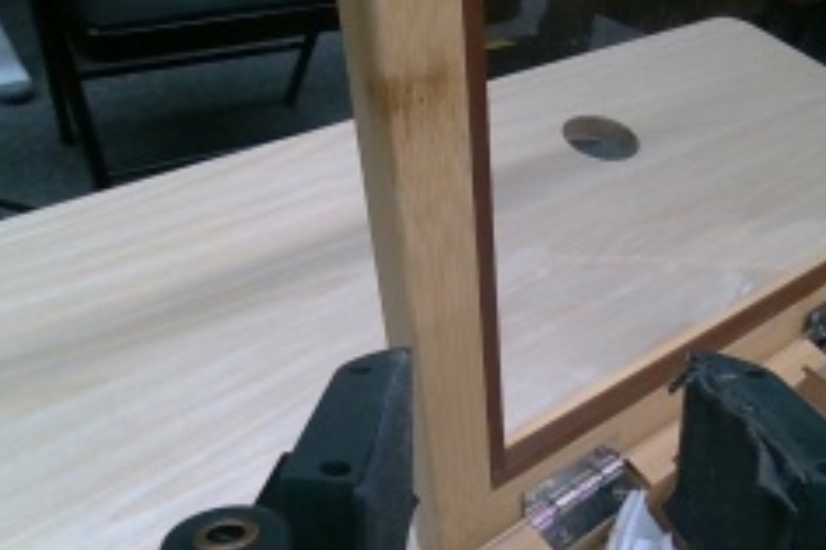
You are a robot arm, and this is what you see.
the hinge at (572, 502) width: 2cm
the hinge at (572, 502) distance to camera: 21cm
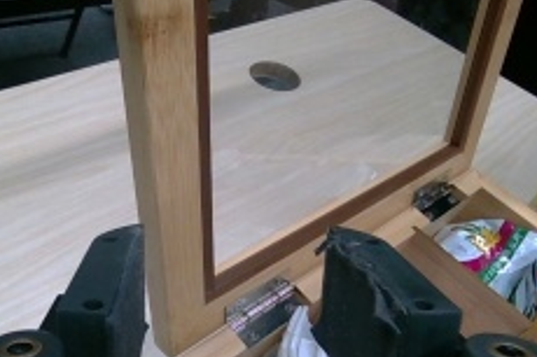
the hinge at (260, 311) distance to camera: 21cm
